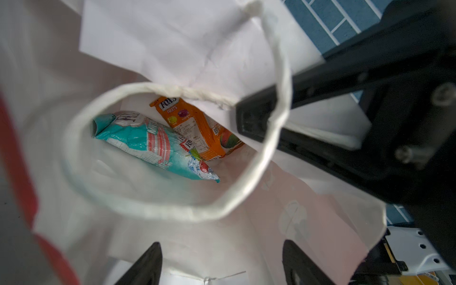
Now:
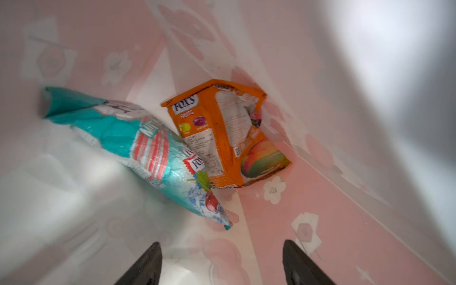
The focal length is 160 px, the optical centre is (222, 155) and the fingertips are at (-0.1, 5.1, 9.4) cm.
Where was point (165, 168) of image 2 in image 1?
[170, 151]
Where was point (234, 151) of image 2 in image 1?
[213, 131]
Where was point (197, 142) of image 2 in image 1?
[184, 129]
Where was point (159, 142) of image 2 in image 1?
[161, 136]
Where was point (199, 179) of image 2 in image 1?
[192, 153]
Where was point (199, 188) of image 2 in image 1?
[194, 160]
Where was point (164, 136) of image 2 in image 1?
[163, 131]
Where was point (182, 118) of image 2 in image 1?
[169, 112]
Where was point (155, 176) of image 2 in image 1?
[164, 158]
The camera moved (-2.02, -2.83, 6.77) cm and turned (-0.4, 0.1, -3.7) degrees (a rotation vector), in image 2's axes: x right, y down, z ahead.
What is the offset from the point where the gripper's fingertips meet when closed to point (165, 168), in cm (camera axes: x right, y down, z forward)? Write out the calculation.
Match in image 1: (170, 151)
Lens distortion: small, but non-square pixels can throw off triangulation
Estimated depth ≈ 14.8 cm
Right of the camera = (x - centre x) * depth / focal length = (165 - 222) * 14.8 / 160 = -5.3 cm
Down from the camera = (y - centre y) * depth / focal length = (168 - 155) * 14.8 / 160 = 1.2 cm
Offset = (right, down, depth) - fingertips = (-5.3, 1.2, 14.8) - (-0.1, 5.1, 9.4) = (-5.2, -3.9, 5.4) cm
Between the fingers? no
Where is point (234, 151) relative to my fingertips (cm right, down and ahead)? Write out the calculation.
Match in image 1: (213, 131)
Lens distortion: small, but non-square pixels can throw off triangulation
Estimated depth ≈ 18.7 cm
Right of the camera = (x - centre x) * depth / focal length = (234 - 222) * 18.7 / 160 = 1.4 cm
Down from the camera = (y - centre y) * depth / focal length = (151 - 155) * 18.7 / 160 = -0.5 cm
Offset = (right, down, depth) - fingertips = (1.4, -0.5, 18.7) - (-0.1, 5.1, 9.4) = (1.5, -5.6, 9.3) cm
Between the fingers? no
